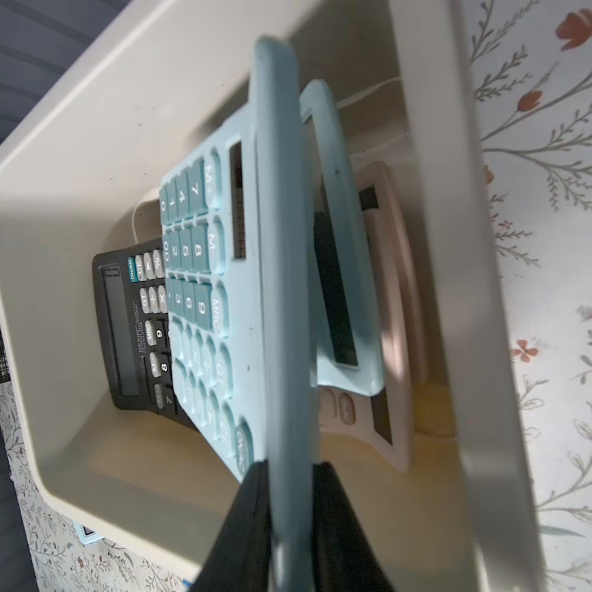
<question>What side-to-side motion aligns the claw with the black calculator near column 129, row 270 in m? Just the number. Count right as positive.</question>
<answer>-0.123</answer>
<question>Given the gripper's current pointing direction, how far ahead of the fingertips is the black calculator in m? Just the number.</question>
<answer>0.160</answer>
